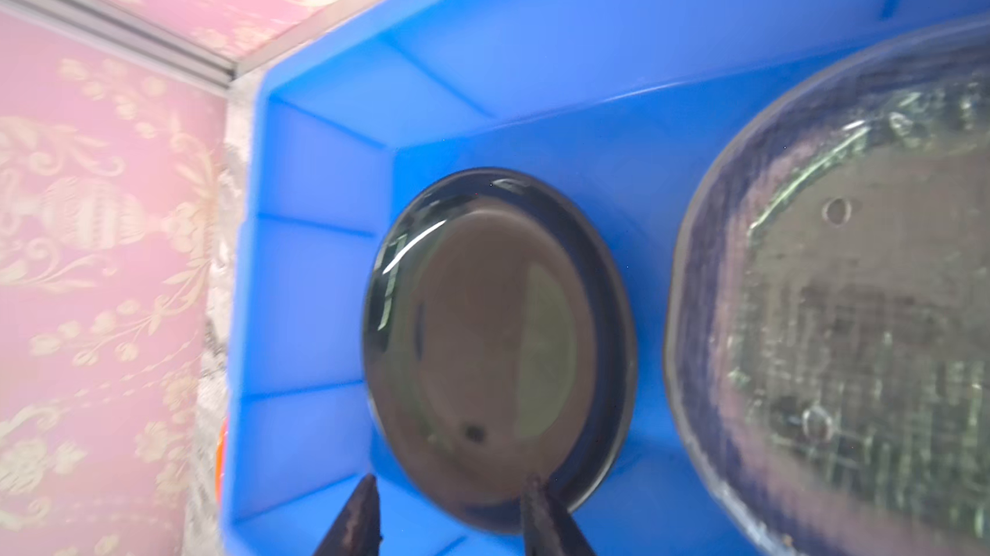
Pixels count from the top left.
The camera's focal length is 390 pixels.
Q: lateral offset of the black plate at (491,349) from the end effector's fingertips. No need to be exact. Right: 2 centimeters.
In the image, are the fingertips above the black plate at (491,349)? No.
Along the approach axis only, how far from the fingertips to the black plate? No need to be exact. 9 centimeters.
